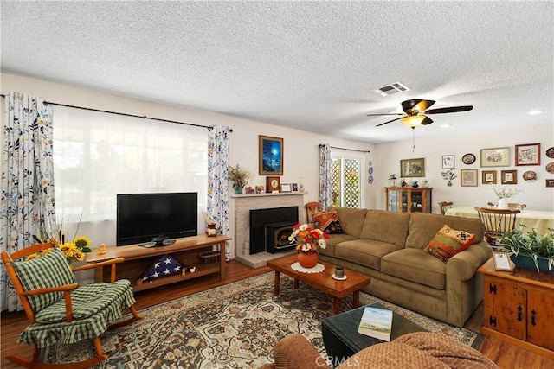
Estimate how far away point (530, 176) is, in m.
4.961
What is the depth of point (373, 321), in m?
1.521
